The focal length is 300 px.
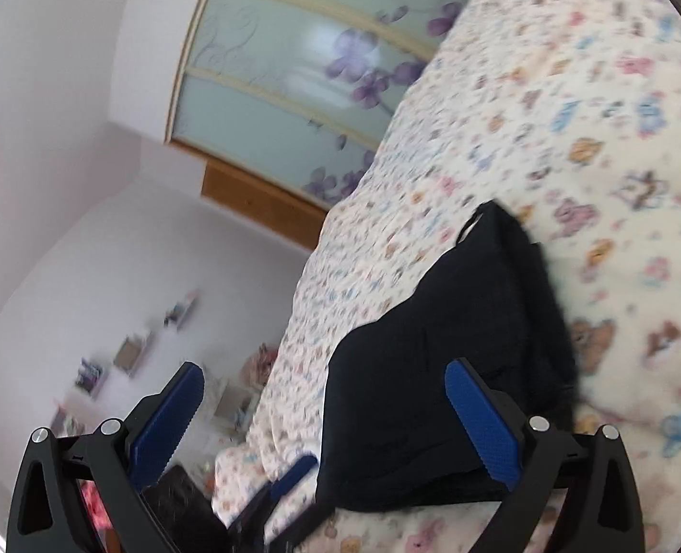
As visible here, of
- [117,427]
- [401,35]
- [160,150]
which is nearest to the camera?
[117,427]

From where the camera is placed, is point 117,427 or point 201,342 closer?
point 117,427

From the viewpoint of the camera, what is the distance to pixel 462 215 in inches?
13.76

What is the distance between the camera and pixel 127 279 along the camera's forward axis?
2431 millimetres

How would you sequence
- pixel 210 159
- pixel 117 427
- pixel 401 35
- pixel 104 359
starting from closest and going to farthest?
pixel 117 427 < pixel 401 35 < pixel 104 359 < pixel 210 159

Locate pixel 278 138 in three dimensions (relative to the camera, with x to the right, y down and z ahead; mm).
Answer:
(-506, -1151, 2235)

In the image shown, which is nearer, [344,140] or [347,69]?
[347,69]

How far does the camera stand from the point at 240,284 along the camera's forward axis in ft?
10.16

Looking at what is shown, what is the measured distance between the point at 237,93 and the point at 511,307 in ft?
8.33

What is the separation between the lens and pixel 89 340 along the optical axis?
1.90 meters

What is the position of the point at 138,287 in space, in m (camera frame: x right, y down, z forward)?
(-2.011, 0.106, 2.458)

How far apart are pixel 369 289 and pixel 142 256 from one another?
118.91 inches

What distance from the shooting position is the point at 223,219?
139.52 inches

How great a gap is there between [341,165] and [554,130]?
2250mm

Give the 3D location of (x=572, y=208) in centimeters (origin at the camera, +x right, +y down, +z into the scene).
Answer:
(18.3, -5.3, 17.4)

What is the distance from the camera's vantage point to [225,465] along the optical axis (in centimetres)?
65.7

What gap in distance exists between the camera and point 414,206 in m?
0.51

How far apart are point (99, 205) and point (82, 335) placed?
5.684ft

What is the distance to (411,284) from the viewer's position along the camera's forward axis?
1.354 ft

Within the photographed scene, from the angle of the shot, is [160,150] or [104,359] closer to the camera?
[104,359]

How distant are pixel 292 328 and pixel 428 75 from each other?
3.454 ft

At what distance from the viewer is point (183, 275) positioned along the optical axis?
2.81 m

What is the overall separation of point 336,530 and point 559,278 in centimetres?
32.8
